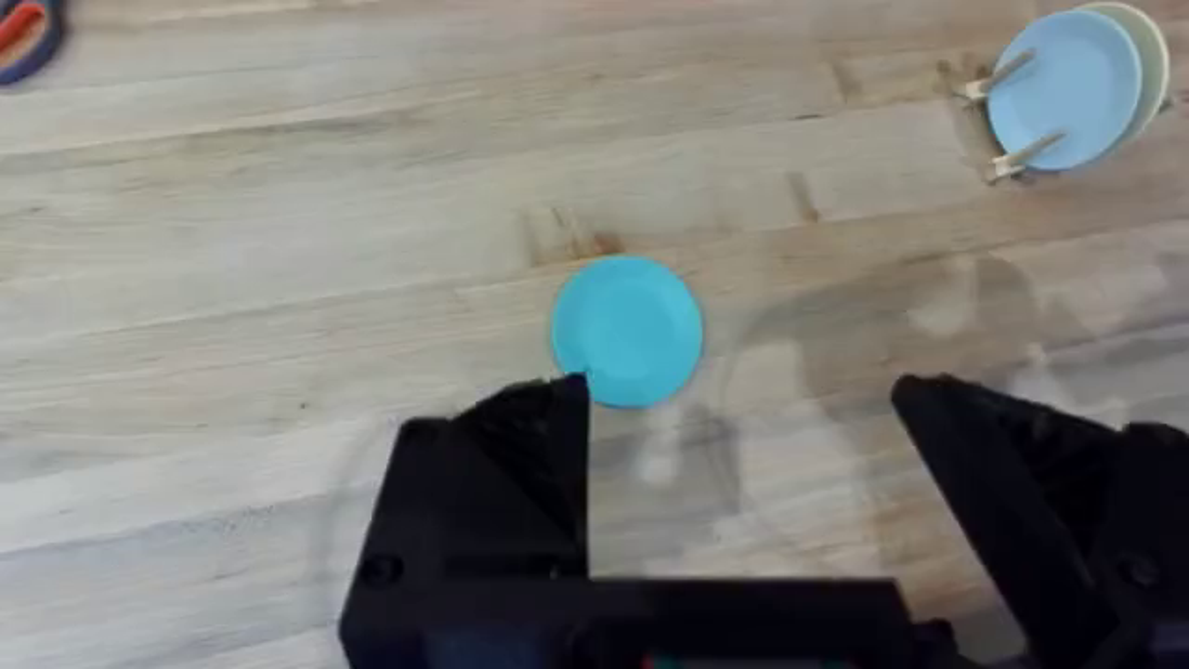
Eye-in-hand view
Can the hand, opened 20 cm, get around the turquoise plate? Yes.
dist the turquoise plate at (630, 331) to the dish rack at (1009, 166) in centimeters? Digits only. 34.5
